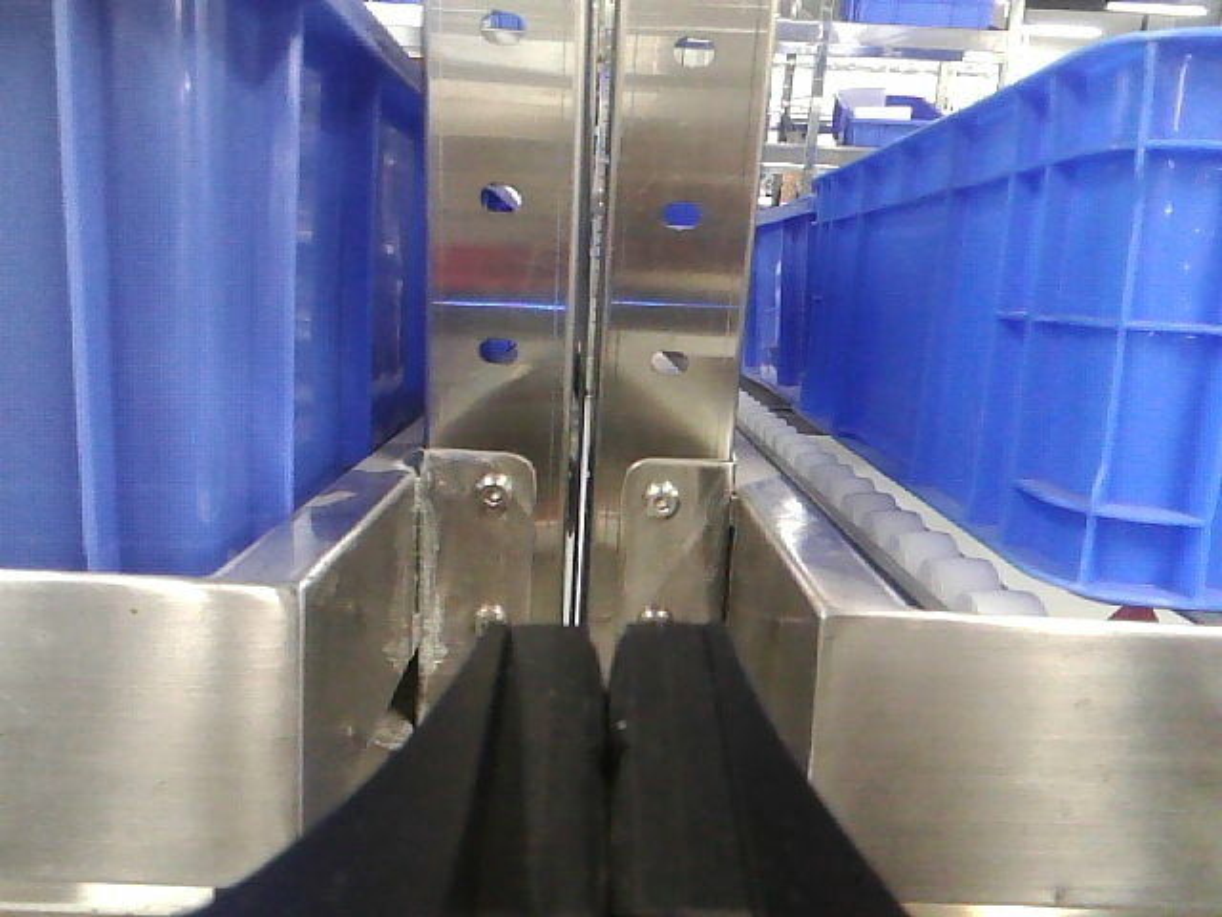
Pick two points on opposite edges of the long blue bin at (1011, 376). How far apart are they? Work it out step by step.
Actual size ≈ 16.0 cm
Endpoints: (1011, 88), (1011, 556)
Size in the image = 556 - 88 = 468 px
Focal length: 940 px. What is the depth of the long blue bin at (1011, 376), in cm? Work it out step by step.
Depth = focal length · actual size / size in the image = 940 · 16.0 / 468 = 32.1 cm
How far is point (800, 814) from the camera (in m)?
0.075
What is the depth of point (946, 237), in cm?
38.0
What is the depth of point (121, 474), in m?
0.234
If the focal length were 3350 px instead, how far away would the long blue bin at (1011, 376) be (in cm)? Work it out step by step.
Depth = focal length · actual size / size in the image = 3350 · 16.0 / 468 = 114.5 cm
